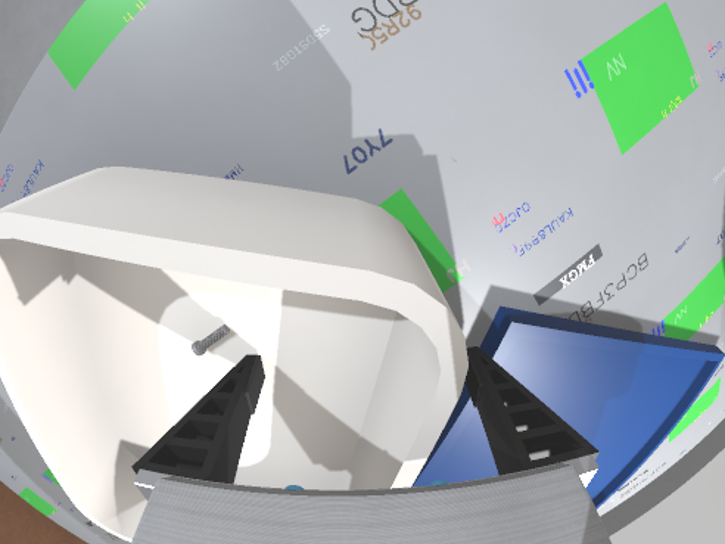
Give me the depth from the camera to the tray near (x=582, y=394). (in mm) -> About 176 mm.
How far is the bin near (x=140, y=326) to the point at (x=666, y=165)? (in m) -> About 0.249 m.
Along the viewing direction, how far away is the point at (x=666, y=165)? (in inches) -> About 4.9 in.
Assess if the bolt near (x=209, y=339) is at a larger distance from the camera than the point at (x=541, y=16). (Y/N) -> Y.
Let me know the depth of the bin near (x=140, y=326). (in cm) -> About 13.7 cm.
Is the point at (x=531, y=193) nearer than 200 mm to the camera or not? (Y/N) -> Y.
